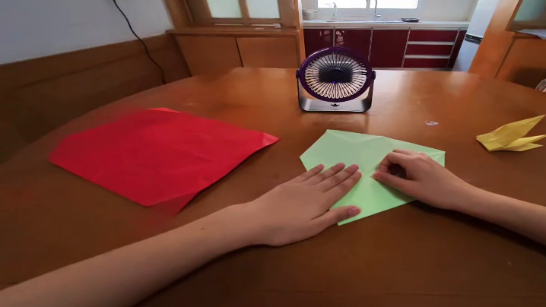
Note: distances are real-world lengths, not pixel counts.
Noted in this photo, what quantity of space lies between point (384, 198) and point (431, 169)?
0.076 meters

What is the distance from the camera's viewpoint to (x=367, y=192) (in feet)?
0.993

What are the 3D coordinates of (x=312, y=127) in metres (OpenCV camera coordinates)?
(0.075, -0.064, 0.456)

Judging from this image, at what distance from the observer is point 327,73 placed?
46.4 centimetres

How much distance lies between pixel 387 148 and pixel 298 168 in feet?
0.496

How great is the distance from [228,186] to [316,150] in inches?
5.61

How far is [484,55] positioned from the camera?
1356mm

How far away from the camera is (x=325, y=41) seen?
6.161m

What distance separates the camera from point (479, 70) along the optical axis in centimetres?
140.8

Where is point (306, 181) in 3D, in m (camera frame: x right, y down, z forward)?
(0.045, 0.047, 0.319)

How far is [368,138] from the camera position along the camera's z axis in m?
0.397

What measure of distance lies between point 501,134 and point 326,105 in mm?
346

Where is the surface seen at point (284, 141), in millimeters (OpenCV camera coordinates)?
(22, -28, 429)

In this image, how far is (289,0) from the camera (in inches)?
56.22

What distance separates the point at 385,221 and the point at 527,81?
2.121 meters

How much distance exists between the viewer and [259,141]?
43.2 cm

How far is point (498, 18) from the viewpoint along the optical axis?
3.936ft
